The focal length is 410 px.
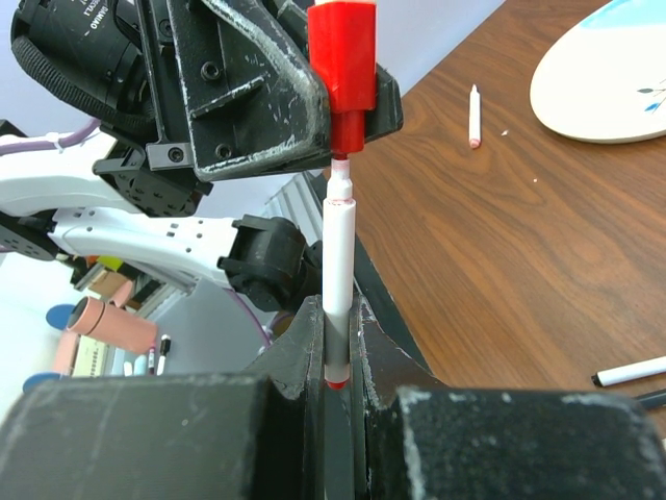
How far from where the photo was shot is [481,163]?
0.475 m

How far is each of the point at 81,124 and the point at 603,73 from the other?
655 mm

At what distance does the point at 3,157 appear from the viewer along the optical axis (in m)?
0.347

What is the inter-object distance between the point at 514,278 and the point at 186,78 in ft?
1.077

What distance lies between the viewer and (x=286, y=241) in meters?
0.424

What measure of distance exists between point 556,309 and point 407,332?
0.474ft

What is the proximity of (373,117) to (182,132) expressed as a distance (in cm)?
9.9

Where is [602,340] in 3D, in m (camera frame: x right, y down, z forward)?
(0.199, 0.064, 0.309)

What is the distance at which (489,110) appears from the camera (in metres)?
0.507

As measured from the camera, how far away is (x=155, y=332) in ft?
2.494

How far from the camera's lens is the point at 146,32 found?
159 mm

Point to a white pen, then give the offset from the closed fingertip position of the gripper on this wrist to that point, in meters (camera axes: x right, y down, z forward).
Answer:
[338,251], offset (0.001, -0.019, -0.032)

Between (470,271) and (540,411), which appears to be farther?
(470,271)

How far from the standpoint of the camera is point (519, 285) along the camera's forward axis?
0.372 meters

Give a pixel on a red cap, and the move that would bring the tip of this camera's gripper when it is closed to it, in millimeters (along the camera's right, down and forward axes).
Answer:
[342,57], offset (2, -62, -58)

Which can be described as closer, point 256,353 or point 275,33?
point 275,33

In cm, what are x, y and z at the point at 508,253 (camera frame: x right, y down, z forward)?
(16.2, -0.3, 39.6)

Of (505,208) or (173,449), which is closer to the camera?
(173,449)

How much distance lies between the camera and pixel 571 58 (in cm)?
44.8
